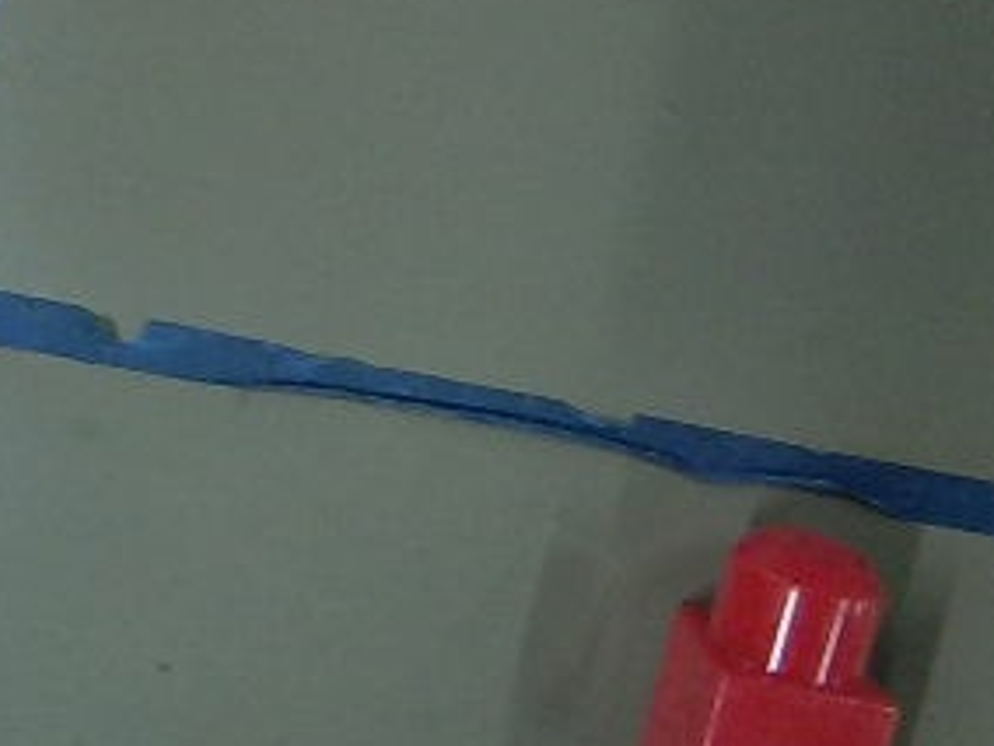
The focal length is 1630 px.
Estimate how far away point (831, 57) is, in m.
0.285
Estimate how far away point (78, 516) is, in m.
0.296
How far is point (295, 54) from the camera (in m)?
0.285
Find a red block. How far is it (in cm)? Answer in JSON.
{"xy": [771, 723], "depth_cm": 26.8}
